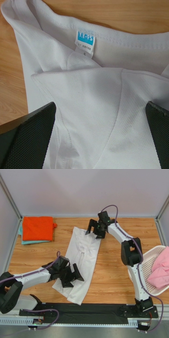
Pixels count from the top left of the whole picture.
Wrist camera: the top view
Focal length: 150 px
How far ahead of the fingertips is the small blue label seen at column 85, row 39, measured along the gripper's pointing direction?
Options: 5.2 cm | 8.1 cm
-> 5.2 cm
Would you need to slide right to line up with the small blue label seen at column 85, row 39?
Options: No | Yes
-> No
